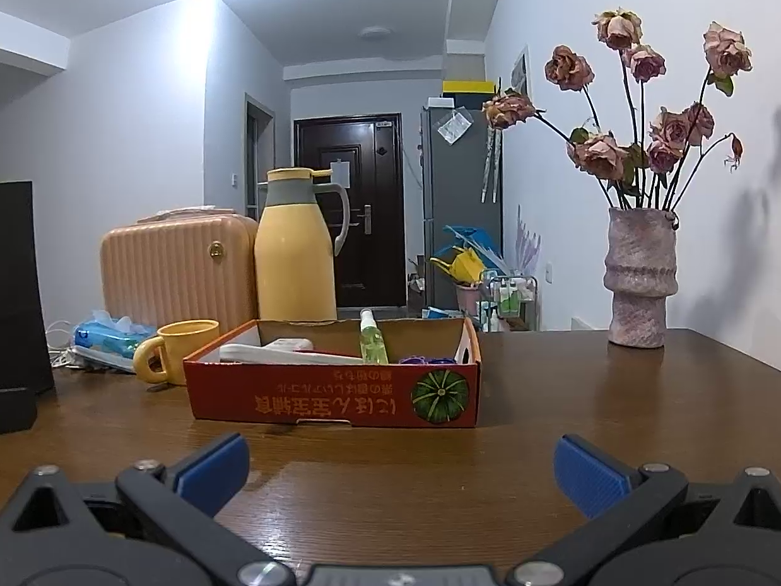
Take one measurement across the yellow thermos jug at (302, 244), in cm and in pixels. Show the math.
Real size ≈ 14.9 cm
Edge pixels: (255, 241), (341, 248)
Size in the image = √((341 − 255)² + (248 − 241)²) = 86 px
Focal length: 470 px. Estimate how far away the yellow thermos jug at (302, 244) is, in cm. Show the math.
Depth = focal length × real size / size in the image = 470 × 14.9 / 86 = 81.4 cm
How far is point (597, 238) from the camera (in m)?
1.49
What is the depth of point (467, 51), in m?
3.53
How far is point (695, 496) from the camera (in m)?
0.08
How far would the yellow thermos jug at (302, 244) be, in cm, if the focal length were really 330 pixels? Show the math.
Depth = focal length × real size / size in the image = 330 × 14.9 / 86 = 57.2 cm
